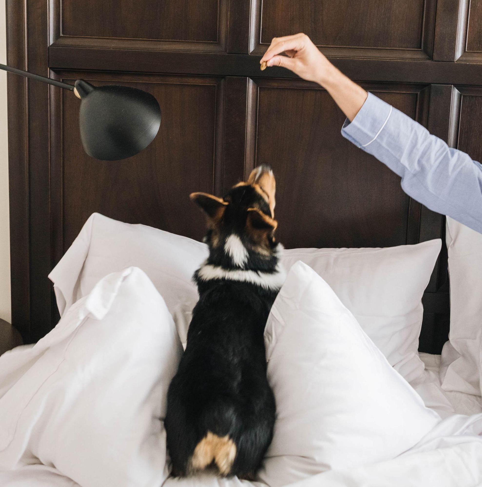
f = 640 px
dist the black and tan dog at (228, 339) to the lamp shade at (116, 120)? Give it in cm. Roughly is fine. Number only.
41
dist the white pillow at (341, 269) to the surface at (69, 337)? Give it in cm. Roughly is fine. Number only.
58
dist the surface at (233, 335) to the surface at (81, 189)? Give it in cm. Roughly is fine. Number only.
63
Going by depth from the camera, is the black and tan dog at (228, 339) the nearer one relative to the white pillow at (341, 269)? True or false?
True.
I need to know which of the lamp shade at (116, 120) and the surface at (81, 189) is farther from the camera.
surface at (81, 189)
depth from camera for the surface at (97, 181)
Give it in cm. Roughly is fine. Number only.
149
